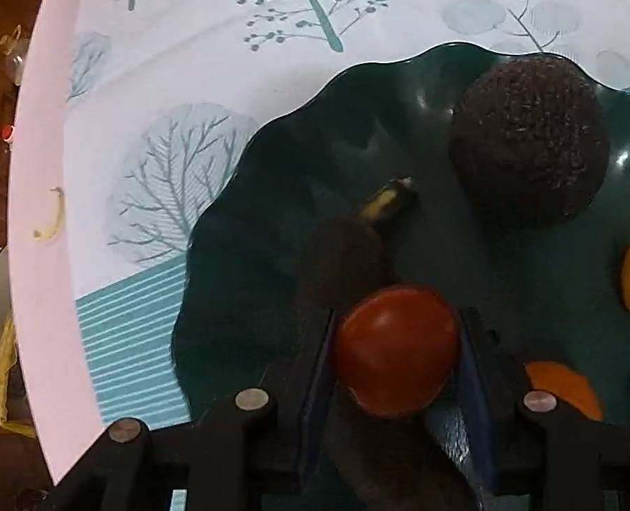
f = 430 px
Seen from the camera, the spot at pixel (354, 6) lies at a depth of 20.8 centimeters.
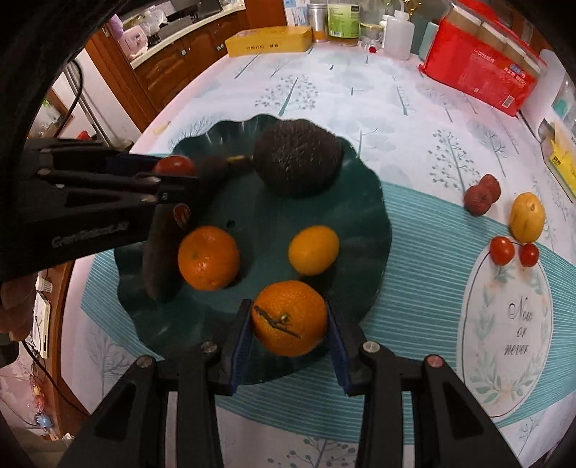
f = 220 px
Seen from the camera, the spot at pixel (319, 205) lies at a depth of 17.8 centimeters.
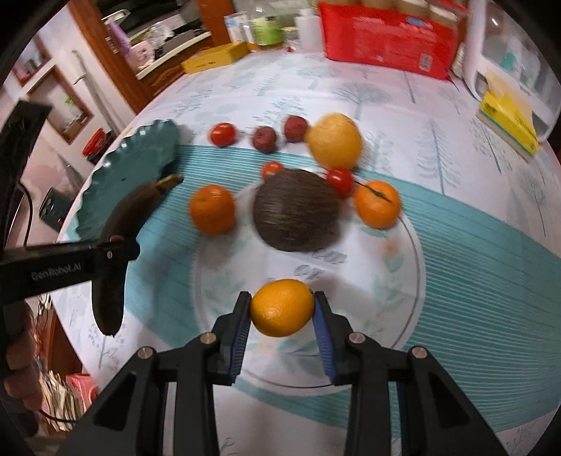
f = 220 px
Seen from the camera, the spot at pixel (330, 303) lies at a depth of 15.4 centimeters.
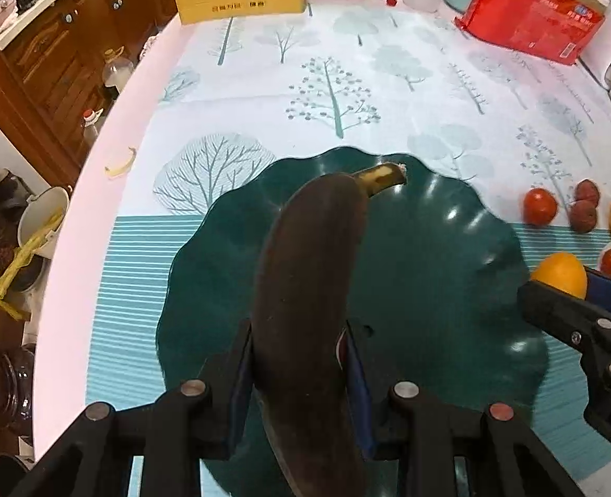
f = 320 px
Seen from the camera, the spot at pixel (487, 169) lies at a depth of 24.8 centimeters.
